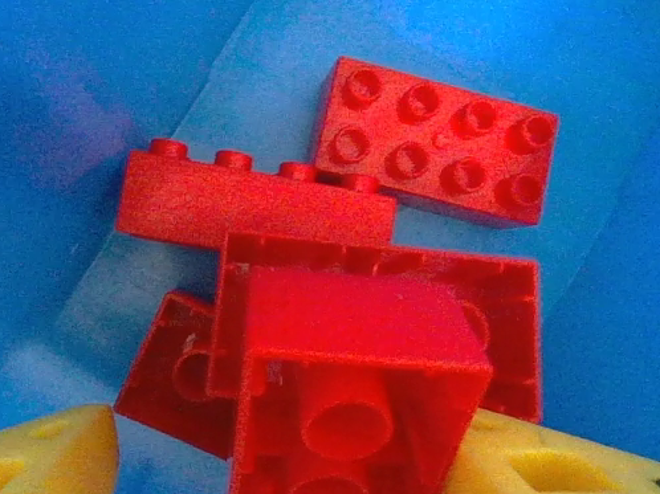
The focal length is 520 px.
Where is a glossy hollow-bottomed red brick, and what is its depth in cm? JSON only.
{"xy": [464, 154], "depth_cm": 13.8}
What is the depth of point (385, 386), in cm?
7.1
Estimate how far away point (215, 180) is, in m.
0.119
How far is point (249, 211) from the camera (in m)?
0.119
